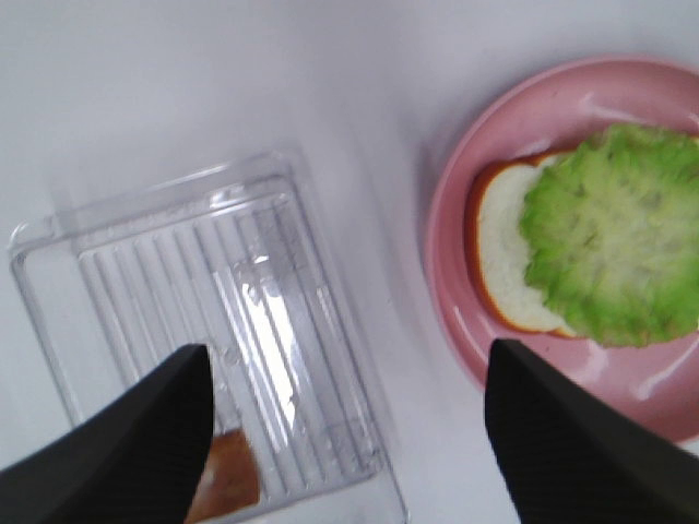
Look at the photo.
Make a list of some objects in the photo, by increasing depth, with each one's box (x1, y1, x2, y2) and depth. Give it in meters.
1. brown food piece: [463, 148, 573, 338]; 0.286 m
2. clear plastic tray: [11, 155, 405, 523]; 0.296 m
3. brown food piece: [185, 430, 260, 524]; 0.297 m
4. pink bowl: [426, 56, 699, 441]; 0.307 m

